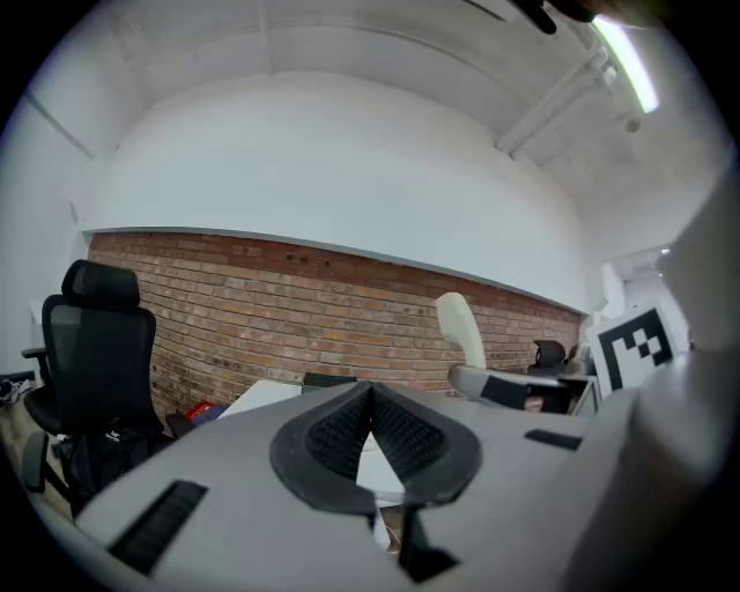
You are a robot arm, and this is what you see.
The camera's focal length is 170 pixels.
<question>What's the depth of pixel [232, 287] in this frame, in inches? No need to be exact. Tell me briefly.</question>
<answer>It's roughly 30 inches from the lens.</answer>
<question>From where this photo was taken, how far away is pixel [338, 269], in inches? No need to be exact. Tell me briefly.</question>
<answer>Approximately 35 inches.</answer>
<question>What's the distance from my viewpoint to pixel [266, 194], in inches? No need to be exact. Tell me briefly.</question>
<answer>Roughly 28 inches.</answer>
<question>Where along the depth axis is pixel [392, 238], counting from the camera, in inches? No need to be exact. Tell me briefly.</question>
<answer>It's about 32 inches away.</answer>
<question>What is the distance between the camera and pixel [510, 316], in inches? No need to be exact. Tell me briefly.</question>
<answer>It's roughly 43 inches from the lens.</answer>
